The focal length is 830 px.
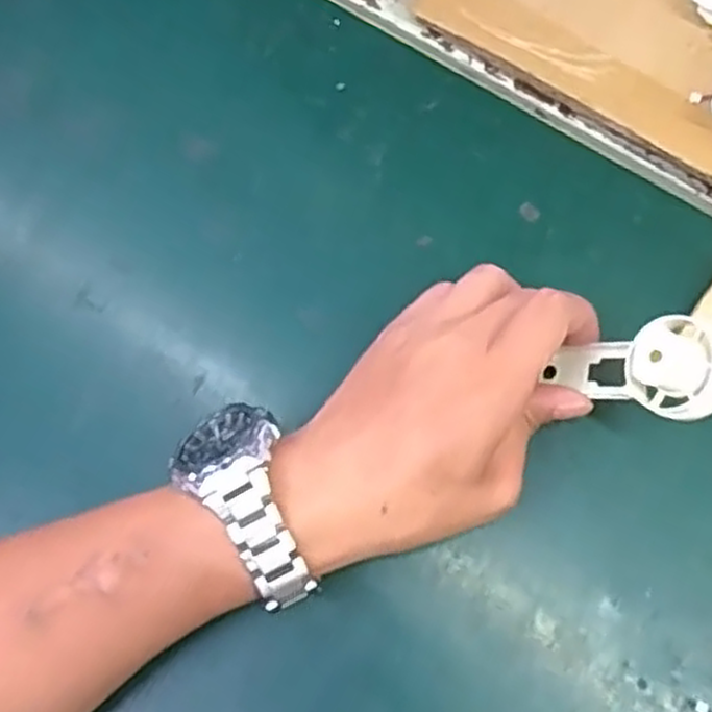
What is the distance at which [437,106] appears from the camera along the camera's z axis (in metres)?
0.442

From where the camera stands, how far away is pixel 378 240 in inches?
16.43

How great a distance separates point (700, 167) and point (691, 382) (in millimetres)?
137

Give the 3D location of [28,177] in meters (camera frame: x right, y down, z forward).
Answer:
(-0.175, -0.096, 0.438)

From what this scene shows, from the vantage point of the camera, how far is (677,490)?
37.9 centimetres

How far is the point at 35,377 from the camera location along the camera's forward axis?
423 mm

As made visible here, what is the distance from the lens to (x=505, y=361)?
32.8 cm

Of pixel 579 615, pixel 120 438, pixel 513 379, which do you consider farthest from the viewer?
pixel 120 438

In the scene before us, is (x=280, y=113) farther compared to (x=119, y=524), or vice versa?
(x=280, y=113)

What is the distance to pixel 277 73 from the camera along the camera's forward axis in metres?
0.451

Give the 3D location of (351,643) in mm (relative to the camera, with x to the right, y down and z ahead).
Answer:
(-2, 126, 368)

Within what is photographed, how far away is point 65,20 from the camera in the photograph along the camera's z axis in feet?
1.484

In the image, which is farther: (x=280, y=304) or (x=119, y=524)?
(x=280, y=304)

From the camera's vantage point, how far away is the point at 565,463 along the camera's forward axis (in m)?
0.383

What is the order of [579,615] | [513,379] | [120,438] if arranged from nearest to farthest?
1. [513,379]
2. [579,615]
3. [120,438]

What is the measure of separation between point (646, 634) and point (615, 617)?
0.014 meters

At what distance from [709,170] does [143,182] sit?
28.4 cm

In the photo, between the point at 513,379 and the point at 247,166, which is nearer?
the point at 513,379

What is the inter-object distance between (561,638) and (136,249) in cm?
27.5

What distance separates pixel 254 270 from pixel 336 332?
0.176 ft

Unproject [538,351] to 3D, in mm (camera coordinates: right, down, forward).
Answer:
(72, -2, 329)

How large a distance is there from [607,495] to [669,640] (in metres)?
0.065

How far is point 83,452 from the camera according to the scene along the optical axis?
0.412 m
